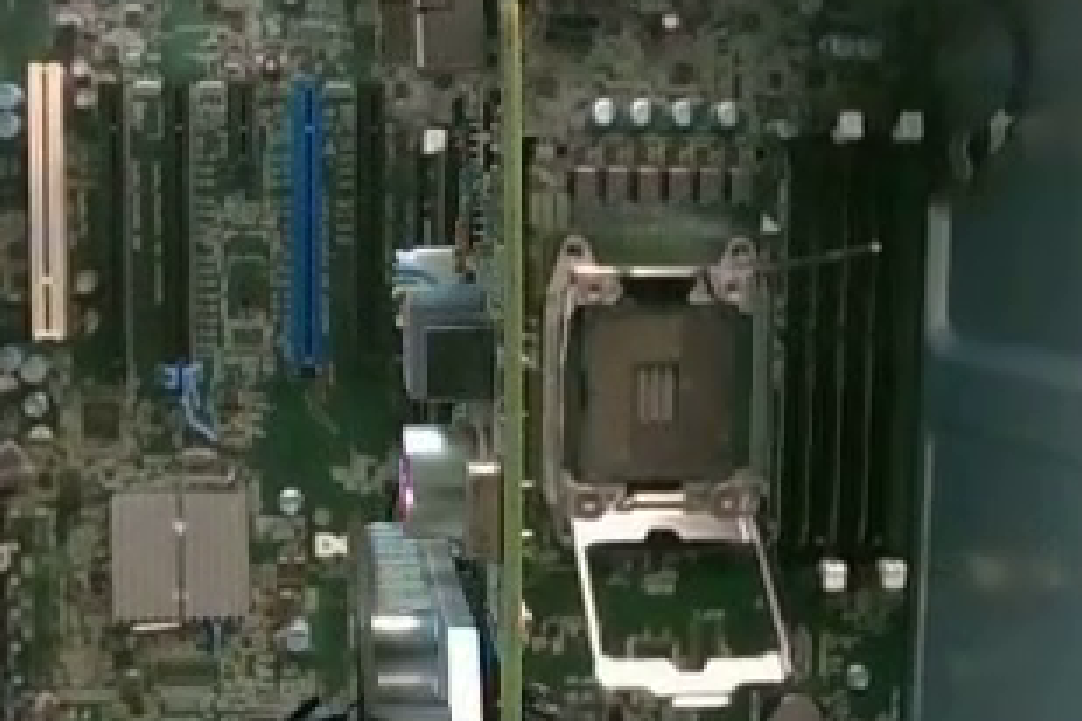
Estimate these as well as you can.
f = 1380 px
1. Judging by the photo, is the CPU socket located at (656, 348) more to the left or more to the right than the motherboard located at (218, 229)?
right
2. Where is the motherboard located at (218, 229) vertically in the frame compared to the CPU socket located at (656, 348), up or down?
up
3. is a 0.1 metres opening between the fingers too small for the CPU socket located at (656, 348)? (yes/no)
no
